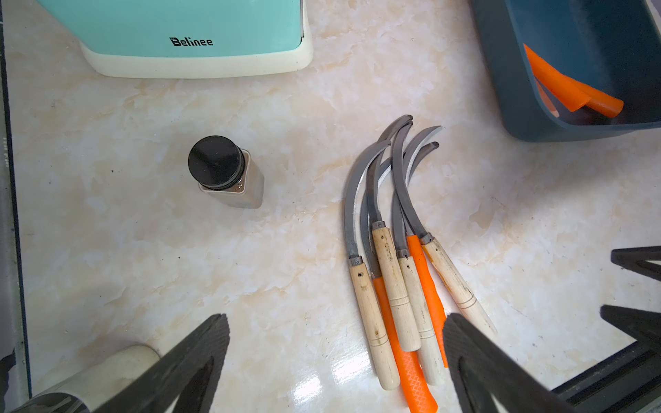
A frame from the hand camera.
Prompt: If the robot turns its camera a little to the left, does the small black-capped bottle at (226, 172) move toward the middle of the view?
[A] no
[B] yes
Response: B

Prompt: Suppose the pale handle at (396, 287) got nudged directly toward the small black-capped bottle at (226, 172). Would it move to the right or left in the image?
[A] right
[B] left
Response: B

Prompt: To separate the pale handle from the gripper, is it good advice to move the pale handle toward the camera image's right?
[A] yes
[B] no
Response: A

